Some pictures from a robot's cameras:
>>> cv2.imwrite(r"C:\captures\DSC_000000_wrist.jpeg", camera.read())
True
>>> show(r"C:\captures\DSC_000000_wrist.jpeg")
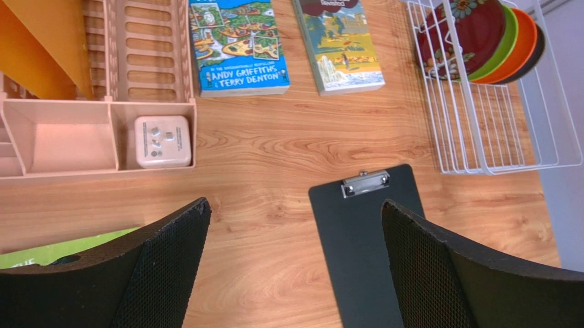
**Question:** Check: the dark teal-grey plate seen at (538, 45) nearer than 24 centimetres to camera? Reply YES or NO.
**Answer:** NO

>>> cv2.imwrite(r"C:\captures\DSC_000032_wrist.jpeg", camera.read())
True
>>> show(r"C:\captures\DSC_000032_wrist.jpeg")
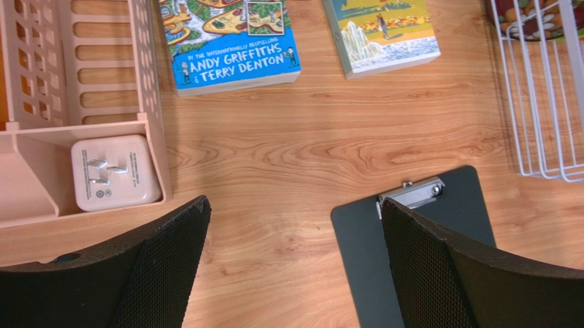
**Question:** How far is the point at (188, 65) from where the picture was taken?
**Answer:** Close to 29 centimetres.

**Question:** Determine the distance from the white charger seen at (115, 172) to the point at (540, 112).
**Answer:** Estimated: 57 centimetres.

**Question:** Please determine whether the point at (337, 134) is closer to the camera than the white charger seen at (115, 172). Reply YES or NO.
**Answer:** NO

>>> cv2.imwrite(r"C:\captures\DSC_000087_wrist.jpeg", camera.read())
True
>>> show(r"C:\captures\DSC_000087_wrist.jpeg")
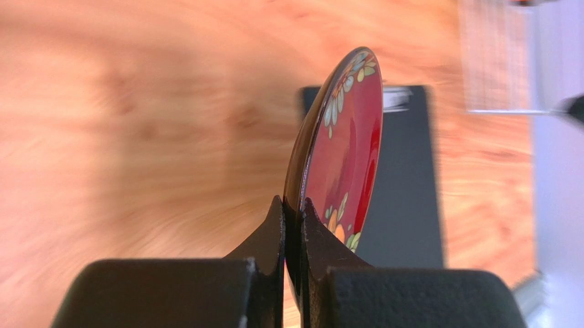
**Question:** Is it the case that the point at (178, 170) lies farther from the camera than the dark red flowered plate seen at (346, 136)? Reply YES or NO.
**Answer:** YES

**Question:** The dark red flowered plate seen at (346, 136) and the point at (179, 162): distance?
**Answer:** Straight line: 12 centimetres.

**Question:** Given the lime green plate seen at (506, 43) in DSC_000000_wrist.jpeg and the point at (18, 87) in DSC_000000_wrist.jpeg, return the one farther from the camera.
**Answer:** My answer is the lime green plate seen at (506, 43) in DSC_000000_wrist.jpeg.

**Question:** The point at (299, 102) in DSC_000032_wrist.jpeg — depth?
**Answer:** Its depth is about 35 centimetres.

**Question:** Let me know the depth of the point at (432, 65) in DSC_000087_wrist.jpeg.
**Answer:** The depth is 41 centimetres.

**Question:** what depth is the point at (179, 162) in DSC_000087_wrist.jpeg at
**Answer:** That's 21 centimetres.

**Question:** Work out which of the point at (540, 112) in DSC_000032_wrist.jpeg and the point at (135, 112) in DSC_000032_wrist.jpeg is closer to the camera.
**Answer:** The point at (135, 112) in DSC_000032_wrist.jpeg is nearer the lens.

